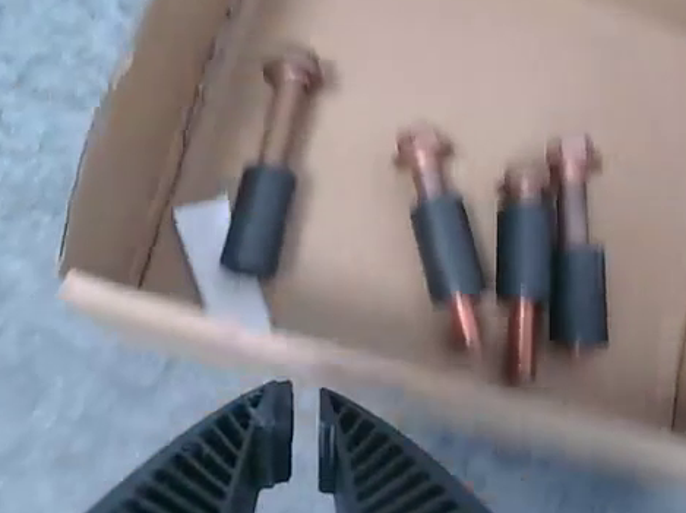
Q1. What's the z-distance of point column 632, row 122 from the camera?
A1. 252 millimetres

Q2. Estimate the camera's range to the cardboard box at column 363, row 46.
A2. 243 millimetres

Q3. Which one's nearer, point column 533, row 13 or point column 312, row 319?
A3. Point column 312, row 319

Q4. Camera distance of point column 81, row 329?
A4. 205 millimetres

Q5. what depth is point column 272, row 44 at
A5. 238 millimetres

